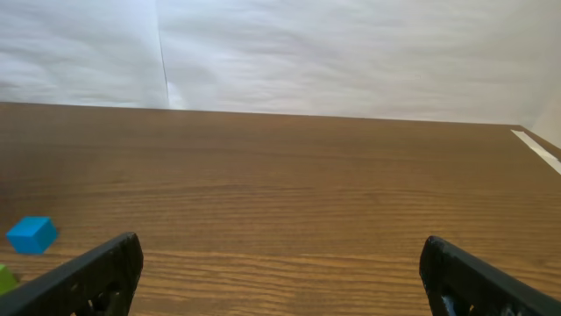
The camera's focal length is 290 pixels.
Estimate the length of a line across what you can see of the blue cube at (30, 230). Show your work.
Actual size ≈ 4.3 cm
Opposite edges: (22, 218), (43, 251)
Apparent size = sqrt((43 - 22)^2 + (251 - 218)^2) = 39 px
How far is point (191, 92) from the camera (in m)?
0.613
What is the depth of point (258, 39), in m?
0.557
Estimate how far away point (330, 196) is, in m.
0.406
